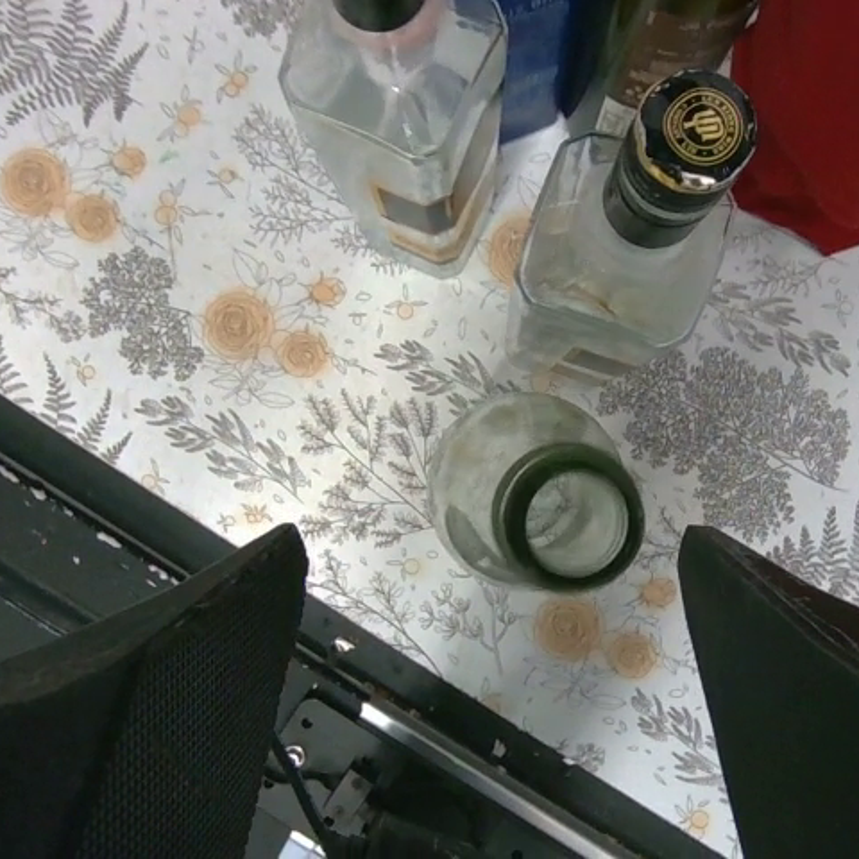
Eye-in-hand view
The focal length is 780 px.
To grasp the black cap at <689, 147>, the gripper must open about 2.6 cm.
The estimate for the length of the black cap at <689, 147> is 4.9 cm.
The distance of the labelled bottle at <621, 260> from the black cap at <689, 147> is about 6.3 cm.
